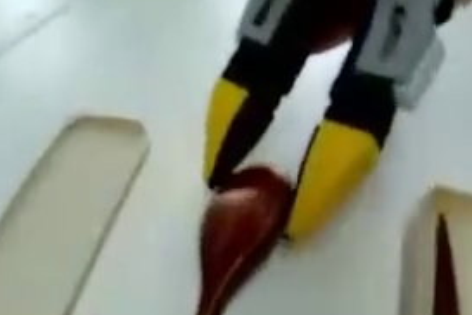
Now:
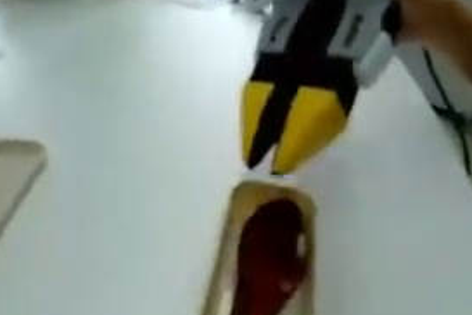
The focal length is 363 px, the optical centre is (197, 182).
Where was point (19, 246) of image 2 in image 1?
[130, 281]
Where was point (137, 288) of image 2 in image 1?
out of view
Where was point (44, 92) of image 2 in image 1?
[128, 52]
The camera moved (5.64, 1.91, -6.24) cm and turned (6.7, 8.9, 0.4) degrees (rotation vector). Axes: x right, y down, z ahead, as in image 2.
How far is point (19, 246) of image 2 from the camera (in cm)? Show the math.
Same point in image 1: (130, 281)
Lens distortion: too large to triangulate
Depth ~ 19.3 cm
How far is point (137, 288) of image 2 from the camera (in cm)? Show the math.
Same point in image 1: out of view, so can't triangulate
Depth ~ 18.0 cm
